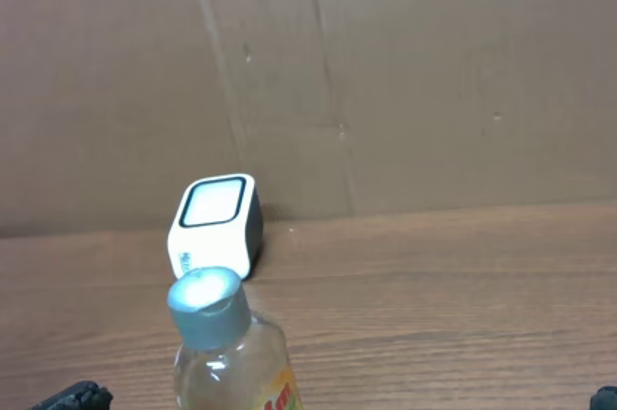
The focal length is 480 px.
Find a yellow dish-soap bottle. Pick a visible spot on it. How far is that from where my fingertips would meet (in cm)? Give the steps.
Where the fingertips would meet: at (357, 409), depth ~ 9.5 cm
Yellow dish-soap bottle: at (236, 390), depth ~ 21.2 cm
Forward = object depth - fingertip depth = 21.2 - 9.5 = 11.7 cm
Right of the fingertips ~ -5.4 cm
Down from the fingertips ~ 3.4 cm
Distance = sqrt(forward**2 + right**2 + down**2) = sqrt(11.7**2 + (-5.4)**2 + 3.4**2) = 13.3 cm
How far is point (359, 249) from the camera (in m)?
0.564
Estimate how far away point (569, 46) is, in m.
0.516
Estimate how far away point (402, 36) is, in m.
0.546
